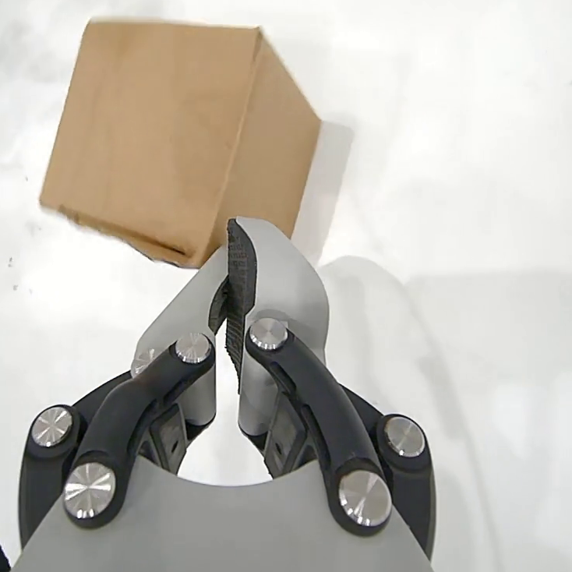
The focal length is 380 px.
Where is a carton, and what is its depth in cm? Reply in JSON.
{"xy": [175, 142], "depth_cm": 13.0}
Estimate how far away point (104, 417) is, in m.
0.069
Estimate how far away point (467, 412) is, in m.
0.146
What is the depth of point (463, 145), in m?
0.154
